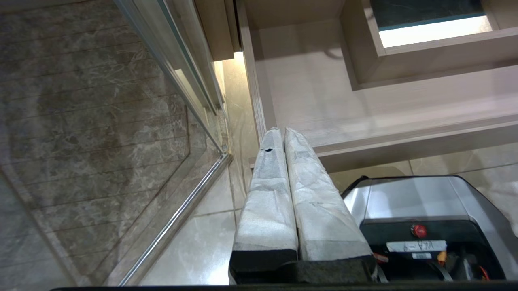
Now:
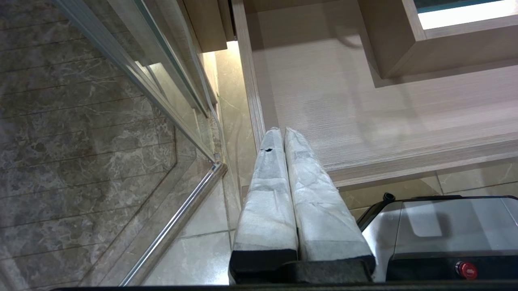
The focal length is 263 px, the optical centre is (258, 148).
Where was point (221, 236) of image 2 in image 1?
[227, 215]
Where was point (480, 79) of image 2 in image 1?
[436, 84]
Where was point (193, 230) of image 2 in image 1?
[204, 210]
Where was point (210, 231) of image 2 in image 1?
[218, 210]
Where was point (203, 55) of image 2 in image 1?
[214, 63]
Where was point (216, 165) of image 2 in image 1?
[223, 155]
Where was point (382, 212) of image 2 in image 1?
[356, 188]
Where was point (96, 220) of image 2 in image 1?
[122, 200]
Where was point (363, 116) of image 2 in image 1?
[342, 113]
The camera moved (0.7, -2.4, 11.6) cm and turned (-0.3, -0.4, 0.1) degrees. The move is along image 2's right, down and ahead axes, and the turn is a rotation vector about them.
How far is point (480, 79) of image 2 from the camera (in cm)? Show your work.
Match in image 1: (436, 84)
Lens distortion: small
Corrected for the turn = (436, 84) rotated by (0.3, 0.4, -0.1) degrees = (439, 82)
Shift in x = 439 − 480 = -41 px
Pixels from centre = 439 − 258 = 181 px
Depth = (focal length × move right − pixels from centre × move ahead) / shift = (263 × 0.7 − 181 × 11.6) / (-41) = (184.1 − 2099.6) / (-41) = -1915.5 / (-41) = 46.7 cm
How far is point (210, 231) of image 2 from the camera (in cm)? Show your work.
Match in image 1: (218, 210)
Lens distortion: small
Corrected for the turn = (218, 210) rotated by (0.3, 0.4, -0.1) degrees = (220, 209)
Shift in y = 209 − 231 = -22 px
Pixels from centre = 209 − 148 = 61 px
Depth = (focal length × move down − pixels from centre × move ahead) / shift = (263 × (-2.4) − 61 × 11.6) / (-22) = (-631.2 − 707.6) / (-22) = -1338.8 / (-22) = 60.9 cm
